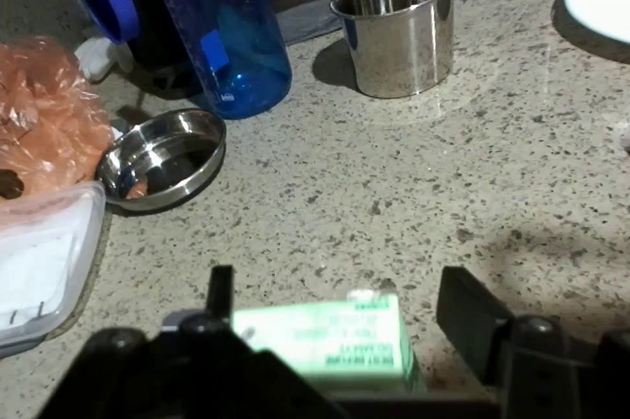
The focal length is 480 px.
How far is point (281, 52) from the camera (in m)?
0.435
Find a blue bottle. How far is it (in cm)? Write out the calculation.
Position in the image: (227, 28)
Edges: (192, 65), (279, 28)
Size in pixels = √((279 − 192)² + (65 − 28)²) = 95 px
Actual size ≈ 8.3 cm
Depth = focal length × actual size ÷ size in pixels = 480 × 8.3 ÷ 95 = 41.9 cm
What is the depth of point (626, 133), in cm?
31.1
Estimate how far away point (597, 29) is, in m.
0.366
